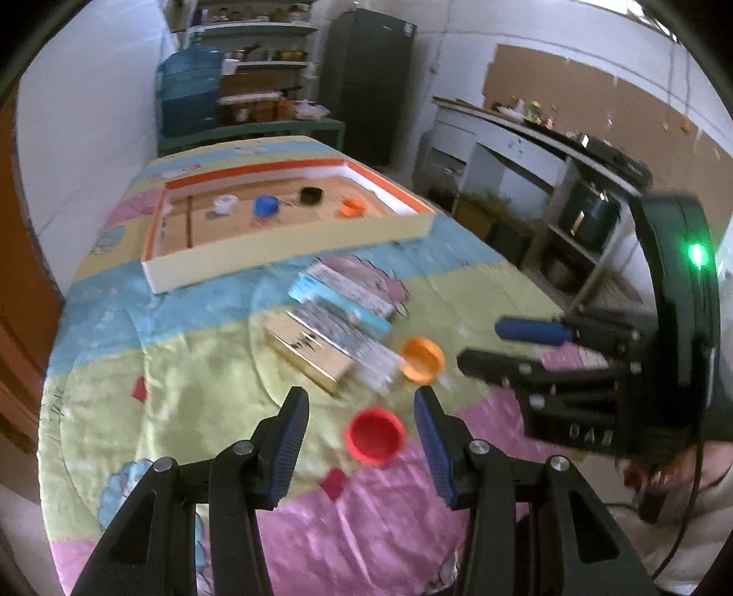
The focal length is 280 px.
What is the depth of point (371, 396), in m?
0.16
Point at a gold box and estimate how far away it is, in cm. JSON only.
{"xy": [303, 348], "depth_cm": 16.1}
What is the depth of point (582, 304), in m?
0.98
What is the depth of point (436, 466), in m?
0.08
